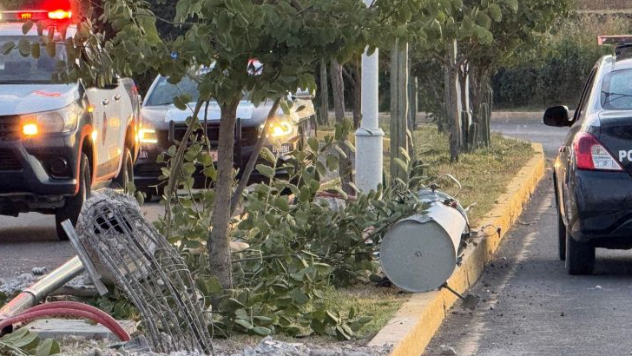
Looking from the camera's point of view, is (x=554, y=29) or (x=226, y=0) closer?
(x=226, y=0)

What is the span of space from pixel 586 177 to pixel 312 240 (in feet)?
8.80

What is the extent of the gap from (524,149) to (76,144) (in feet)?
74.1

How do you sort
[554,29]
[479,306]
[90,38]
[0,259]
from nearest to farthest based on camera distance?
[90,38], [479,306], [0,259], [554,29]

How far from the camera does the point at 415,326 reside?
14315 millimetres

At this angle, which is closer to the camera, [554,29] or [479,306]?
[479,306]

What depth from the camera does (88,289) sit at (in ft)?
51.6

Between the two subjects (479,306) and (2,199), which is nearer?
(479,306)

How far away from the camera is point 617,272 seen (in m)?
20.4

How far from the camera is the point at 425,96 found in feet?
207

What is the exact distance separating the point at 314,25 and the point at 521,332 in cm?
300

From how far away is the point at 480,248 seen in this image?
21.1 metres

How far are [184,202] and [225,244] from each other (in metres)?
1.46

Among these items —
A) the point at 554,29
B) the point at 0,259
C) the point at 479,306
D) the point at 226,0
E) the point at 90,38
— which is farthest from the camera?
the point at 554,29

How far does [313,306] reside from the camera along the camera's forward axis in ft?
49.9

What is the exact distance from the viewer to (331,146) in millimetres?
16735

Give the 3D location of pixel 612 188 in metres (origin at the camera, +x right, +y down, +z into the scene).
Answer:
(2.04, 0.07, 18.56)

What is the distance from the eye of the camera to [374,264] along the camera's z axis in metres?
17.6

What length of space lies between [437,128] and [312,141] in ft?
153

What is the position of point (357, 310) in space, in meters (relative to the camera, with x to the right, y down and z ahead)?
(0.24, 0.76, 15.42)

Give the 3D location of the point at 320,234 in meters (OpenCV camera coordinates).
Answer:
(0.03, 0.35, 17.06)

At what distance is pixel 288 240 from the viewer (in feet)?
53.6

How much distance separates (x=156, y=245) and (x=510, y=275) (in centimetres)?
791
